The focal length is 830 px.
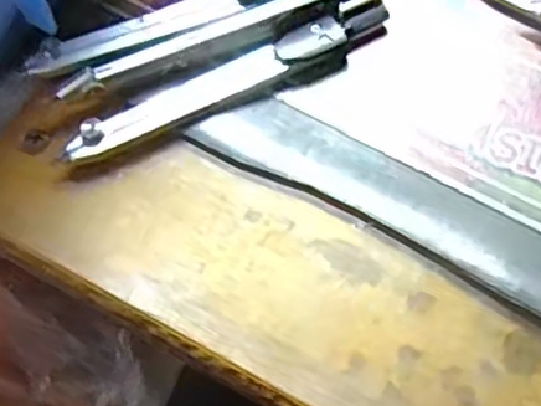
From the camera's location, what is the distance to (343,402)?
0.226m

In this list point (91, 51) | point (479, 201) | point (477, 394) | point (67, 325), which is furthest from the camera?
point (67, 325)

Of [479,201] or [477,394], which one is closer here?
[477,394]

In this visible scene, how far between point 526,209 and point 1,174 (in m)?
0.161

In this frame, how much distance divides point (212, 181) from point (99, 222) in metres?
0.036

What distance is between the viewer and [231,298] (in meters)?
0.241

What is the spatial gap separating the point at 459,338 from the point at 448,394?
0.055ft

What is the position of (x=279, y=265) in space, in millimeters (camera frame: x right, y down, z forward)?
(3, 18, 245)

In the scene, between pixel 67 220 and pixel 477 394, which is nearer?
pixel 477 394

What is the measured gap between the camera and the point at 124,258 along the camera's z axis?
247mm

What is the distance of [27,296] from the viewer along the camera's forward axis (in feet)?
1.500

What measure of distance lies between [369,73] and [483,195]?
6.0 cm

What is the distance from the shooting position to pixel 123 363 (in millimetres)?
540

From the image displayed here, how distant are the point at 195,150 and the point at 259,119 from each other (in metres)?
0.023

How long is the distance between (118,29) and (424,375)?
0.148m

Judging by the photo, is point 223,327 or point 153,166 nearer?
point 223,327

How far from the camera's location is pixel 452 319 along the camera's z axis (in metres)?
0.234

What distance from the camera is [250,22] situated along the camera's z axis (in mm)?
273

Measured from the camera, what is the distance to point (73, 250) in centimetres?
24.7

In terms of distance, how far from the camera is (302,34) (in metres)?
0.270

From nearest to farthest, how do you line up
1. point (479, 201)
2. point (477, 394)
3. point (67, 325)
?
point (477, 394)
point (479, 201)
point (67, 325)

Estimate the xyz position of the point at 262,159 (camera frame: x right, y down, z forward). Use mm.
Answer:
(-2, -13, 258)

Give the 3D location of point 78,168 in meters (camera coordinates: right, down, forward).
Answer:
(-0.059, -0.011, 0.258)
